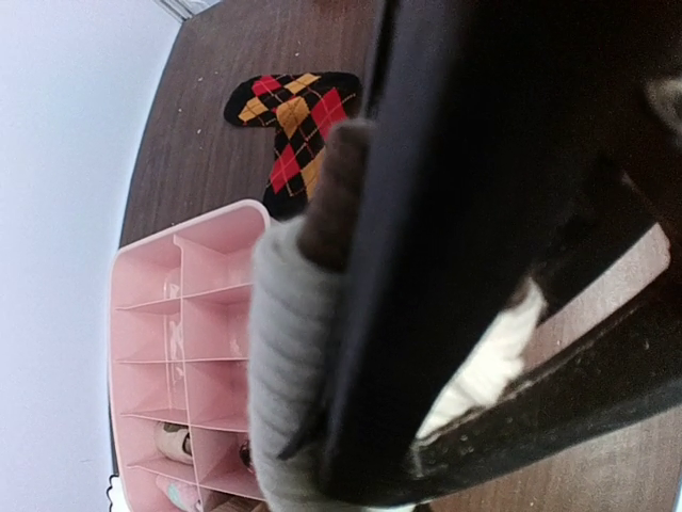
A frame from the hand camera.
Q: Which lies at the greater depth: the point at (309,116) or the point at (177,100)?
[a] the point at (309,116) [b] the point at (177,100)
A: b
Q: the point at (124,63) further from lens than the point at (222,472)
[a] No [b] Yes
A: b
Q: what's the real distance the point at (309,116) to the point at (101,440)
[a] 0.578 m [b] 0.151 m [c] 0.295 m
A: a
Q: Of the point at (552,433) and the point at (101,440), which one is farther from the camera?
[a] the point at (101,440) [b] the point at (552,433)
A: a
